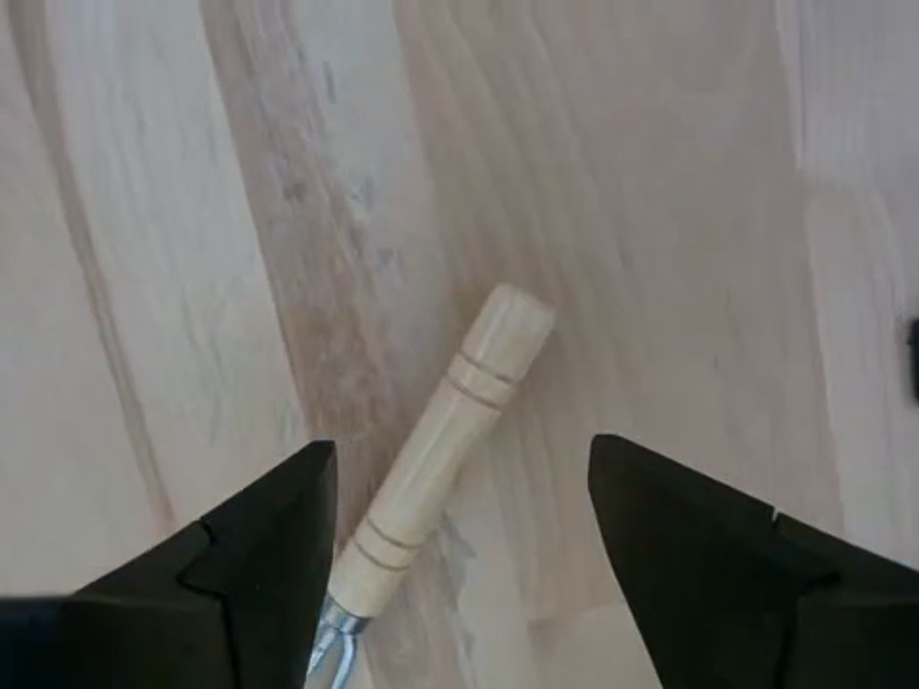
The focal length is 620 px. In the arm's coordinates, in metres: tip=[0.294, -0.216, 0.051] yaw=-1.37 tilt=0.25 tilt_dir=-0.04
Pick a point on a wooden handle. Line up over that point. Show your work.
Wooden handle: pixel (514, 324)
Spot straight below the gripper: (435, 415)
Error right in the image: about 0.018 m
Error up in the image: about 0.021 m
Image right, in the arm's axes = (cos(yaw), sin(yaw)) = (cos(-1.37), sin(-1.37)) = (0.199, -0.980)
Image up, in the arm's axes = (-sin(yaw), cos(yaw)) = (0.980, 0.199)
Move = error right * image right + error up * image up = 0.018 * (0.199, -0.980) + 0.021 * (0.980, 0.199) = (0.024, -0.013) m
Target = tip + move = (0.294, -0.216) + (0.024, -0.013) = (0.318, -0.229) m
Distance to move = sqrt(0.024^2 + (-0.013)^2) = 0.027 m
Lined up before the move (within 0.02 m)? 0.027 >= 0.02, so no
